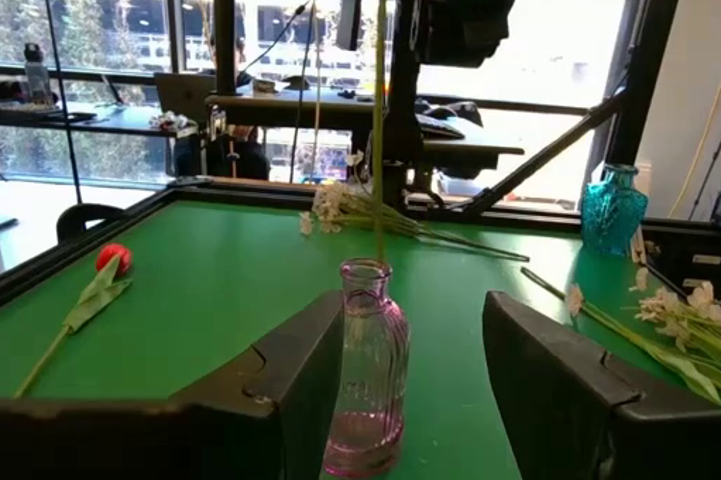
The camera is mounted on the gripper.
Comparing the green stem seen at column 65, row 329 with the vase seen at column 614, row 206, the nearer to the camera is the green stem.
